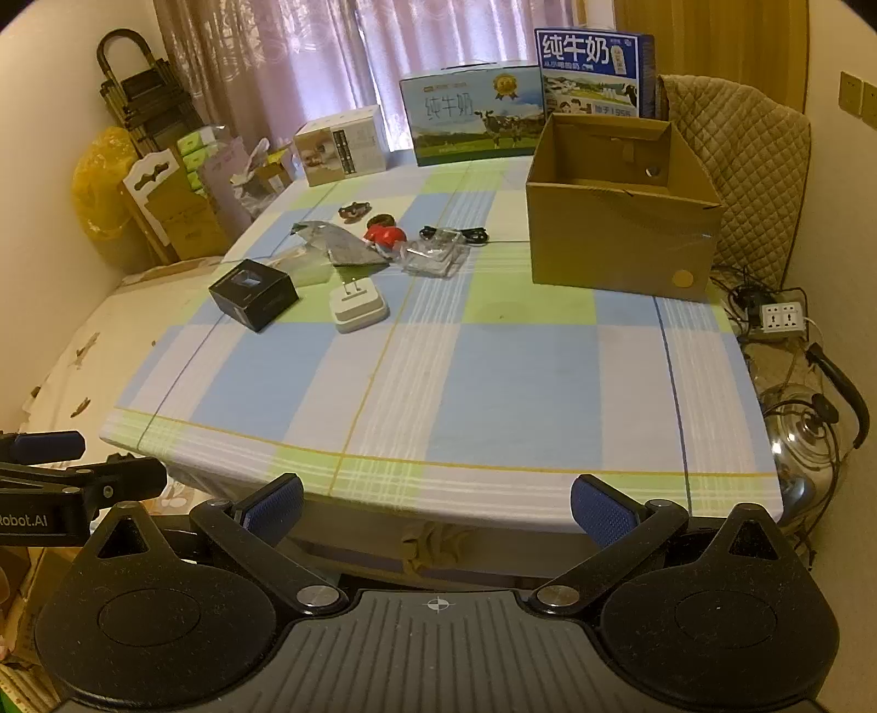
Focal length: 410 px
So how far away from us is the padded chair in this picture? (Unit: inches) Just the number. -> 25.9
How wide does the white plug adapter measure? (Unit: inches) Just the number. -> 2.3
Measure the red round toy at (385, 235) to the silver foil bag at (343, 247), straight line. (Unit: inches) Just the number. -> 2.4
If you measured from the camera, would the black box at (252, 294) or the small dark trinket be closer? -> black box
